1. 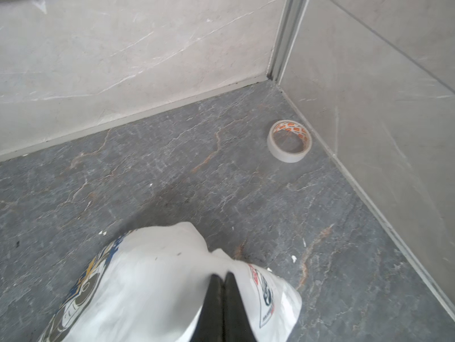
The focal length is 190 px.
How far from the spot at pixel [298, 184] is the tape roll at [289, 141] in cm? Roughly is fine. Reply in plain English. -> It comes to 10 cm.
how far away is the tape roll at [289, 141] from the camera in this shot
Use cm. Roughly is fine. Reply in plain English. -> Maybe 44 cm.
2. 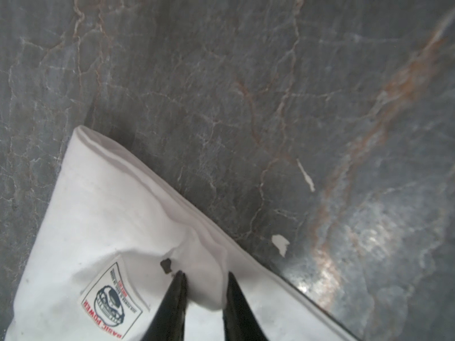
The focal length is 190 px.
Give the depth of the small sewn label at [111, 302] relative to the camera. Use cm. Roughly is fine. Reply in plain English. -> Close to 11 cm.
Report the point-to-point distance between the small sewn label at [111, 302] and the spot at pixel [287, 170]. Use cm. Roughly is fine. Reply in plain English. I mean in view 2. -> ~13 cm
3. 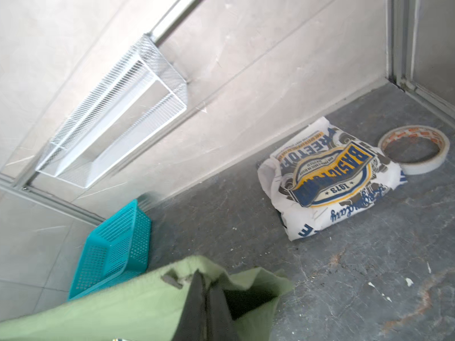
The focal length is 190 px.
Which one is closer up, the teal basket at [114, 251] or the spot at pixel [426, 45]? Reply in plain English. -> the spot at pixel [426, 45]
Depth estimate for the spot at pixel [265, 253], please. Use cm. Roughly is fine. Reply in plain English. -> Roughly 45 cm from the viewpoint.
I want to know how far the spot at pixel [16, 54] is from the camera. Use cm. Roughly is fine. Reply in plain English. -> Close to 37 cm.
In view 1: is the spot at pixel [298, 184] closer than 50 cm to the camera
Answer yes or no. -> Yes
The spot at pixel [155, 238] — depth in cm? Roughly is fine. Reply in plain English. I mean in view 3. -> It's about 69 cm away.
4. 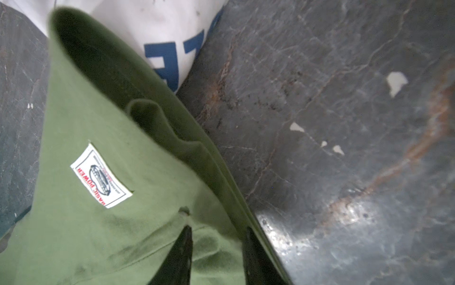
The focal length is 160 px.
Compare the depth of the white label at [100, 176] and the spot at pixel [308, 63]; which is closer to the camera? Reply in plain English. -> Closer: the spot at pixel [308, 63]
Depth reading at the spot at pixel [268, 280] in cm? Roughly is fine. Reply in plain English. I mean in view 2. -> Its depth is about 10 cm.
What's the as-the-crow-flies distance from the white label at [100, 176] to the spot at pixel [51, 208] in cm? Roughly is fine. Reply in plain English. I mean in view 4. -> approx 11 cm
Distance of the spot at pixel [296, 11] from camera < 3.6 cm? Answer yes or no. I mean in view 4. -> No
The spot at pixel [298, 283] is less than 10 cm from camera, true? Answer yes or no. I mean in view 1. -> No
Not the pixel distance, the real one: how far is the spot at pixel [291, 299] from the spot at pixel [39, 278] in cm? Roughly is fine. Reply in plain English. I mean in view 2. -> They're about 17 cm apart.
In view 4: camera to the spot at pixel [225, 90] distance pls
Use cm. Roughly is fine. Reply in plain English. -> Close to 11 cm.
